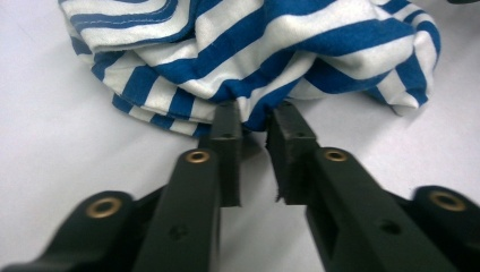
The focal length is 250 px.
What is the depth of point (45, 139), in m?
0.103
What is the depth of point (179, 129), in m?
0.109
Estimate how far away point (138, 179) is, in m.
0.101
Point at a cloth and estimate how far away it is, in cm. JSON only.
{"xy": [255, 45], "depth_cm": 9.5}
